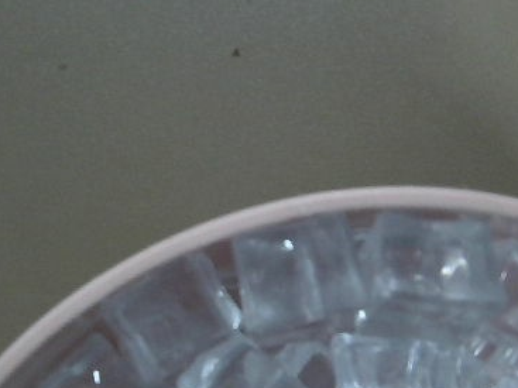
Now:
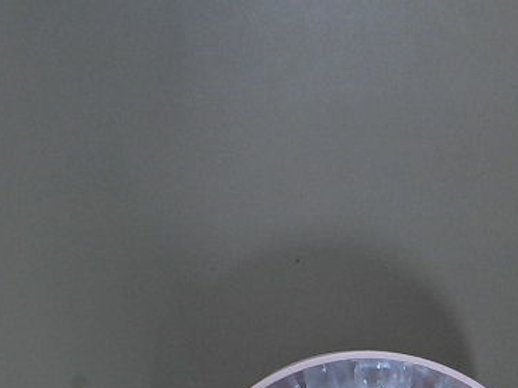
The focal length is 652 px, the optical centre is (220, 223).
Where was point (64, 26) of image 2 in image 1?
out of view
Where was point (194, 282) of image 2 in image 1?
[25, 95]
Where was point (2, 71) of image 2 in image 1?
out of view
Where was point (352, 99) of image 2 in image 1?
out of view
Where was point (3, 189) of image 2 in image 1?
out of view
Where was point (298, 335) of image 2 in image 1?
[234, 203]
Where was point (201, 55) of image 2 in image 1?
out of view
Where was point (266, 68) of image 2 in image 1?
out of view
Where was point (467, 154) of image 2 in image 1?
out of view
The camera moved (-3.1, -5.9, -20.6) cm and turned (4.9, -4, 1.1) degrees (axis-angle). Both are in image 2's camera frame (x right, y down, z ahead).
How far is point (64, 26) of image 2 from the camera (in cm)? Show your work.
Match in image 1: out of view, so can't triangulate
Estimated depth ≈ 41.8 cm
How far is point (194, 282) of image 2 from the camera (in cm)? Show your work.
Match in image 1: (25, 95)
Lens distortion: small
Corrected for the turn = (25, 95) rotated by (-4.9, 4, -1.1) degrees = (74, 157)
Disparity in y = 157 − 282 = -125 px
Pixels from centre = 157 − 223 = -66 px
Depth = (focal length × move down − pixels from centre × move ahead) ÷ disparity = (652 × (-5.9) − (-66) × (-20.6)) ÷ (-125) = (-3846.8 − 1359.6) ÷ (-125) = -5206.4 ÷ (-125) = 41.7 cm
